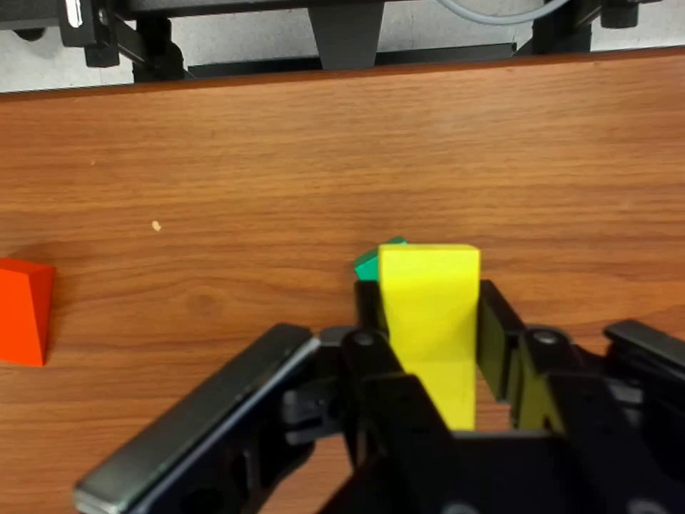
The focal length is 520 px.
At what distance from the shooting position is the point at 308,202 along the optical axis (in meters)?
0.280

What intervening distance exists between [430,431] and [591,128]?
0.758 ft

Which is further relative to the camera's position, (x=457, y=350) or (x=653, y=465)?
(x=457, y=350)

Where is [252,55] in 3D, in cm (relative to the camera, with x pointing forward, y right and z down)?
(99.1, -17.1, -38.2)

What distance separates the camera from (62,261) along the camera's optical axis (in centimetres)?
29.1

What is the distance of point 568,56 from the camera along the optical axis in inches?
10.57

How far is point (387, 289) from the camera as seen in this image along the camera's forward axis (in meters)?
0.159

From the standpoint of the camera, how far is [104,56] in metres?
0.267

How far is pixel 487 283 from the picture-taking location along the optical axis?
0.164m

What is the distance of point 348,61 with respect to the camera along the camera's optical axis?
29.38 inches

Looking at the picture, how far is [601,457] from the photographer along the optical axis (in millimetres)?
82

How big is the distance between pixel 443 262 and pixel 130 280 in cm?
19.9

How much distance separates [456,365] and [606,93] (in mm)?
183

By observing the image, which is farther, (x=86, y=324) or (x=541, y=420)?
(x=86, y=324)

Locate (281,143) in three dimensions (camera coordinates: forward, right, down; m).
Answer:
(0.276, -0.032, -0.060)

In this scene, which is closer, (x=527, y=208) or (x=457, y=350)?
(x=457, y=350)

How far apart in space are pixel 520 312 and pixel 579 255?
0.140ft

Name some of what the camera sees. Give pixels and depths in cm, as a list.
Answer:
- bar (431, 314): 16.0 cm
